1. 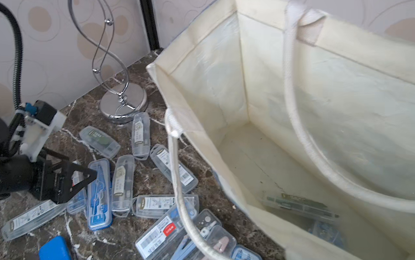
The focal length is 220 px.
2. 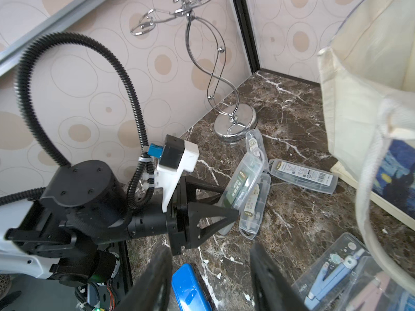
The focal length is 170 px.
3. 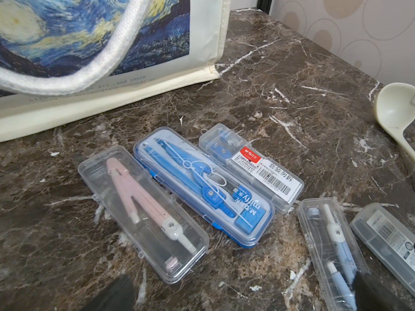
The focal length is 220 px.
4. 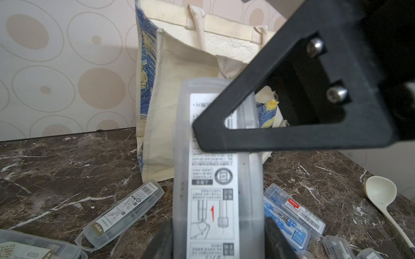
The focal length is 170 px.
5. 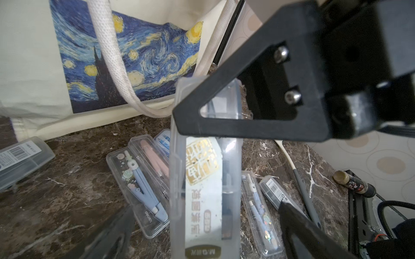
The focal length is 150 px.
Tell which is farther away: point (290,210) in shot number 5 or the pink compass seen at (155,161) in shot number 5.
The pink compass seen at (155,161) in shot number 5, it's more distant.
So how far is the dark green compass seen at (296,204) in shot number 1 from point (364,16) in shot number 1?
Looks like 30.2 cm.
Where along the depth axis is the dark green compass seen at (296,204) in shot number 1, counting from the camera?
Approximately 41.4 cm.
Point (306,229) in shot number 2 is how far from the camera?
Close to 32.9 cm.
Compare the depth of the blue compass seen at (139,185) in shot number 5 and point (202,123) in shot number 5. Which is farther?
I'd go with the blue compass seen at (139,185) in shot number 5.
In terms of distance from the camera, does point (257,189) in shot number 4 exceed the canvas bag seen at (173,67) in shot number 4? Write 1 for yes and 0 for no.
0
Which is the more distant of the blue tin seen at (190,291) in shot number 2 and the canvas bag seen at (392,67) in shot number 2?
Farther: the blue tin
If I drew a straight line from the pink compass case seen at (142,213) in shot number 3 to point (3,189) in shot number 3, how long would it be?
The distance is about 12.6 cm.
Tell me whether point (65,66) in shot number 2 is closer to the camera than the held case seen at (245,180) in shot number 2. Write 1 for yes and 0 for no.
0
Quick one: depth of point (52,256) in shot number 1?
34.6 cm, roughly.
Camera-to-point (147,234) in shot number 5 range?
Depth: 19.1 cm.
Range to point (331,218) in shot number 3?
I'd estimate 20.0 cm.
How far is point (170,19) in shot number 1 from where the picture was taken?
Around 72.9 cm.
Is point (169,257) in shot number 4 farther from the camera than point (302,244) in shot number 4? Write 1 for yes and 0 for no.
0
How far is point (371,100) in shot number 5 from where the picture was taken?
Maybe 6.5 cm.
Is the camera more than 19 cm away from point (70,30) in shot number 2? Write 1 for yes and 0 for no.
1
